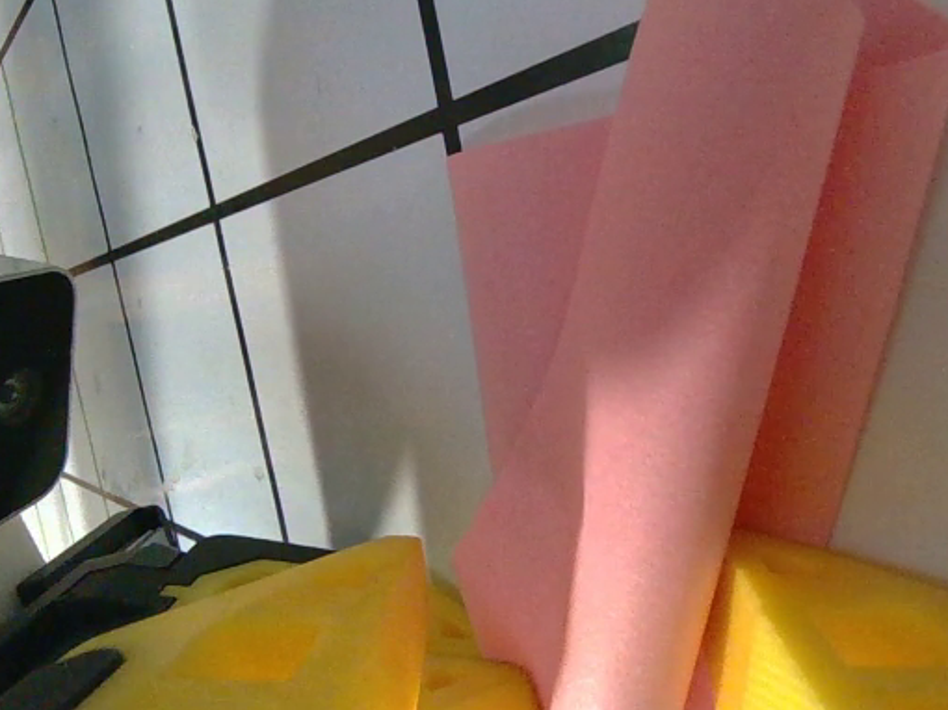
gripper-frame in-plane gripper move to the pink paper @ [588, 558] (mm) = 4 to the right and 0 up
